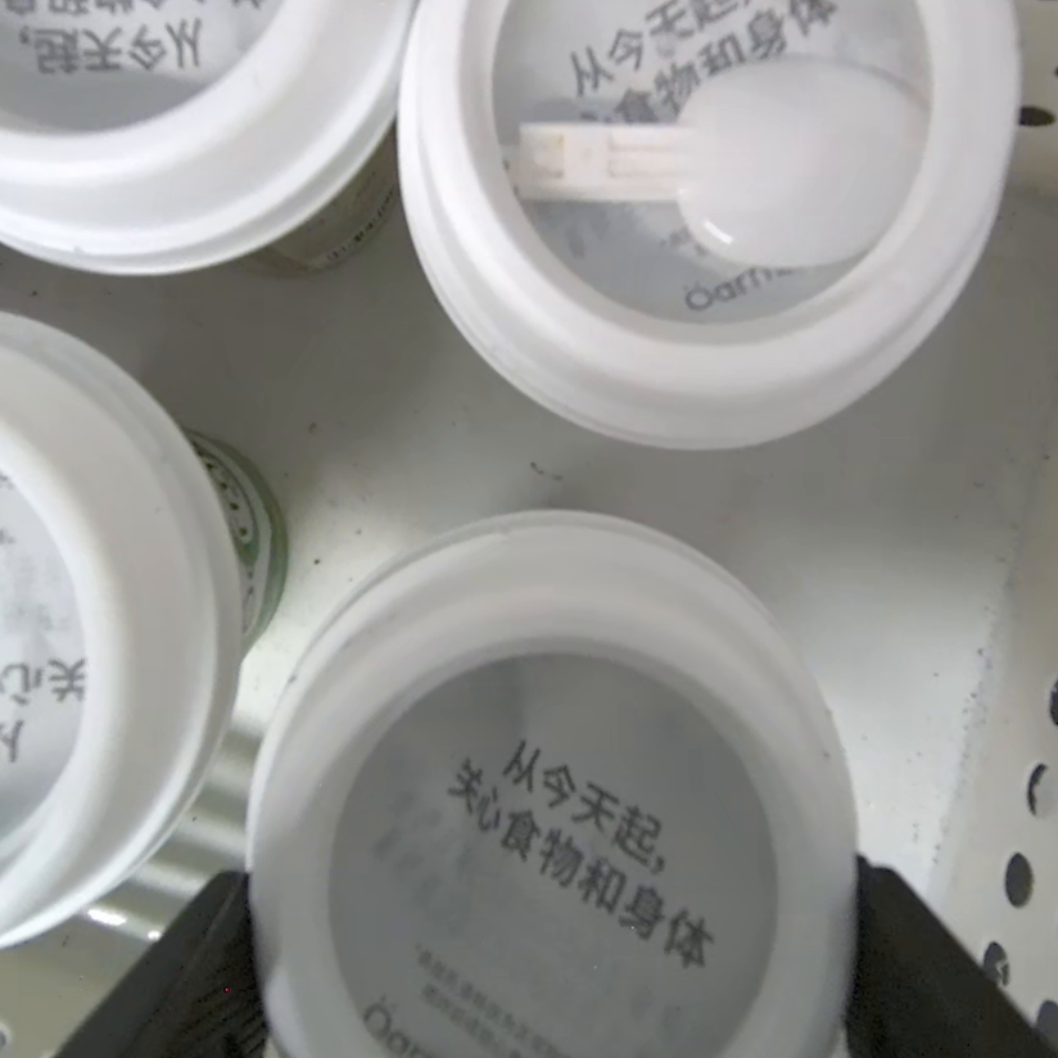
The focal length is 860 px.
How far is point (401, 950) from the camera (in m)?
0.081
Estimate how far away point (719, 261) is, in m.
0.100
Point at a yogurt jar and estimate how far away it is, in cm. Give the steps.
Position in the image: (640, 997)
Endpoints: (249, 846), (854, 846)
Apparent size = 854 - 249 = 605 px
Real size: about 5.8 cm
Distance = focal length * real size / apparent size = 860 * 5.8 / 605 = 8.2 cm
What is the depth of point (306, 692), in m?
0.086
